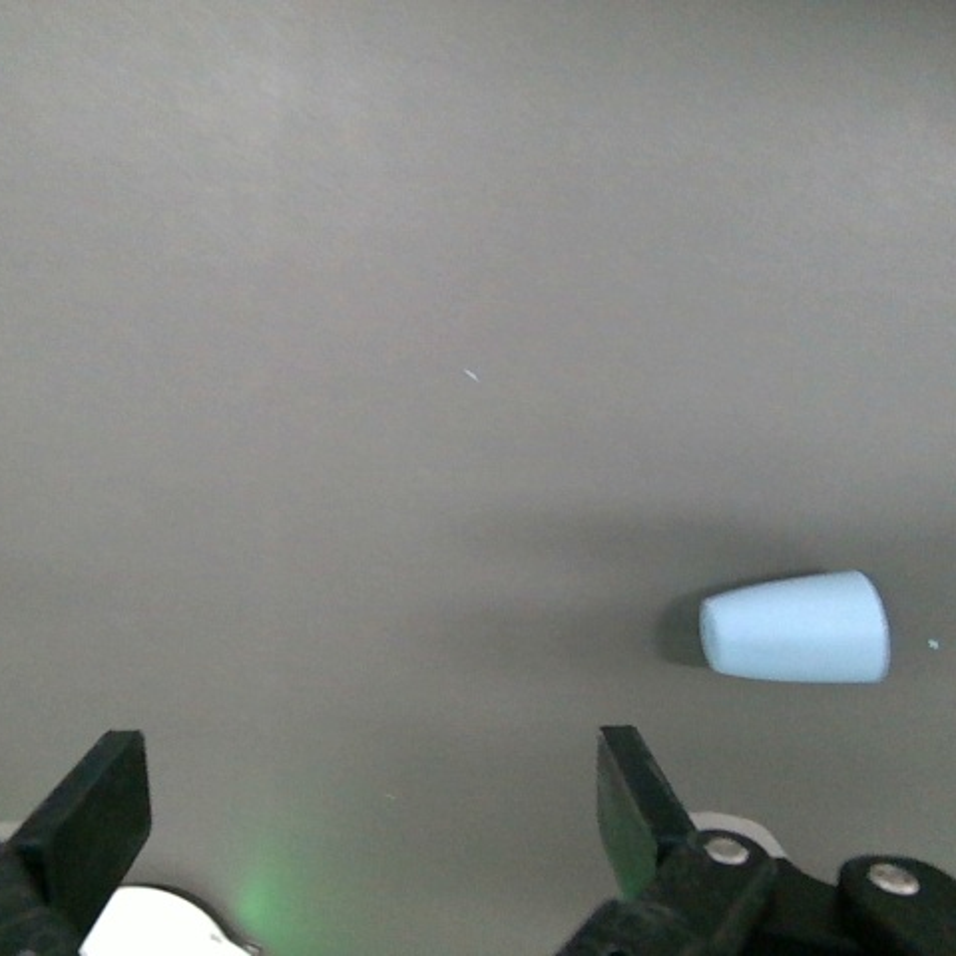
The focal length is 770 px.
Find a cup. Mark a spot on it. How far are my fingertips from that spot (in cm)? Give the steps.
Where the fingertips would meet: pixel (376, 778), depth ≈ 16.4 cm
Cup: pixel (813, 628), depth ≈ 52.3 cm
Ahead = object depth - fingertip depth = 52.3 - 16.4 = 35.9 cm
Right of the fingertips ≈ 27.5 cm
Down from the fingertips ≈ 3.4 cm
Total distance = √(ahead² + right² + down²) = √(35.9² + 27.5² + 3.4²) = 45.3 cm
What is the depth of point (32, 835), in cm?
11.5
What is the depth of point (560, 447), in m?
0.55
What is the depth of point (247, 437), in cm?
55.7
